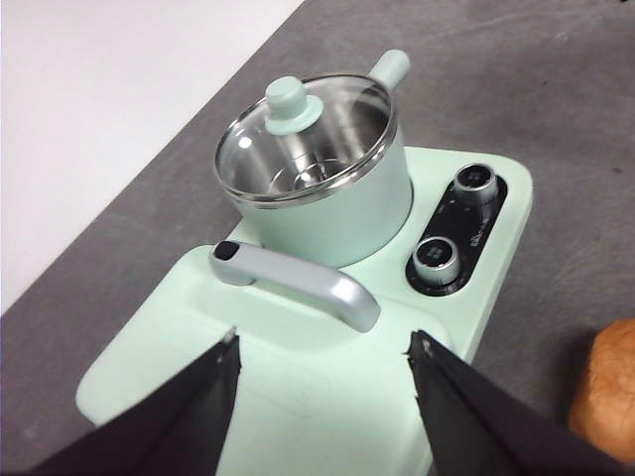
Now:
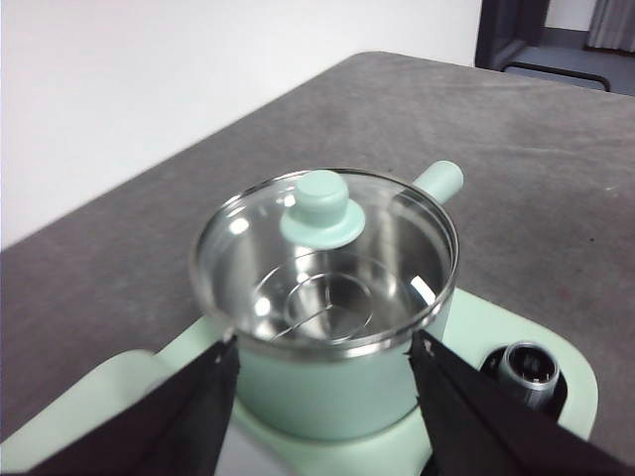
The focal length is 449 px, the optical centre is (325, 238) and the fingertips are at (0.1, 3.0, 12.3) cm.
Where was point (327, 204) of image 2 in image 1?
[290, 98]
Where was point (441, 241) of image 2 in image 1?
[384, 105]
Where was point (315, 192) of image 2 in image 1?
[278, 93]
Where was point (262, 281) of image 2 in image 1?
[274, 178]
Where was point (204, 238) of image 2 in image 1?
[220, 153]
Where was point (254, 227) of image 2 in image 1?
[256, 142]
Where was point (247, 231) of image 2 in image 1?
[252, 145]
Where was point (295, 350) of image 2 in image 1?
[294, 198]
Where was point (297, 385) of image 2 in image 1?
[304, 222]
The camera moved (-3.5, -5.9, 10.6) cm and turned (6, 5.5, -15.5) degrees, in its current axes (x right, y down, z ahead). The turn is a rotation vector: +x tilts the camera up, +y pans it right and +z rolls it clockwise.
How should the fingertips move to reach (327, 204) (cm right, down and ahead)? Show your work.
In image 1: (290, 98)
Lens distortion: small
Without the rotation = (290, 98) rotated by (-6, -5.5, 15.5) degrees = (280, 137)
Disparity in y = 137 - 204 = -67 px
Pixels from centre = 137 - 238 = -101 px
Depth = (focal length × move down - pixels from centre × move ahead) / disparity = (449 × (-5.9) - (-101) × 10.6) / (-67) = (-2649.1 - (-1070.6)) / (-67) = -1578.5 / (-67) = 23.6 cm
Right of the camera = (x - centre x) × depth / focal length = (327 - 325) × 23.6 / 449 = 0.1 cm
Down from the camera = (y - centre y) × depth / focal length = (204 - 238) × 23.6 / 449 = -1.8 cm
Offset = (right, down, depth) - fingertips = (0.1, -1.8, 23.6) - (0.1, 3.0, 12.3) = (0.0, -4.8, 11.3) cm
Between the fingers? no
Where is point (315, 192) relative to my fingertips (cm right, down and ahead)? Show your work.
In image 1: (278, 93)
Lens distortion: small
Without the rotation = (278, 93) rotated by (-6, -5.5, 15.5) degrees = (270, 129)
Disparity in y = 129 - 192 = -63 px
Pixels from centre = 129 - 238 = -109 px
Depth = (focal length × move down - pixels from centre × move ahead) / disparity = (449 × (-5.9) - (-109) × 10.6) / (-63) = (-2649.1 - (-1155.4)) / (-63) = -1493.7 / (-63) = 23.7 cm
Right of the camera = (x - centre x) × depth / focal length = (315 - 325) × 23.7 / 449 = -0.5 cm
Down from the camera = (y - centre y) × depth / focal length = (192 - 238) × 23.7 / 449 = -2.4 cm
Offset = (right, down, depth) - fingertips = (-0.5, -2.4, 23.7) - (0.1, 3.0, 12.3) = (-0.6, -5.4, 11.4) cm
Between the fingers? no
